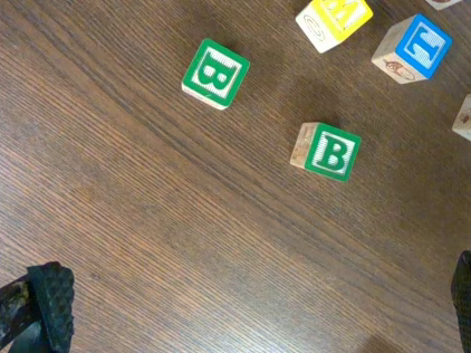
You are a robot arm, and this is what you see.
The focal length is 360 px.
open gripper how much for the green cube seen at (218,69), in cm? 2.9 cm.
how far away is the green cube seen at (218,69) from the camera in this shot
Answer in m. 0.206 m.
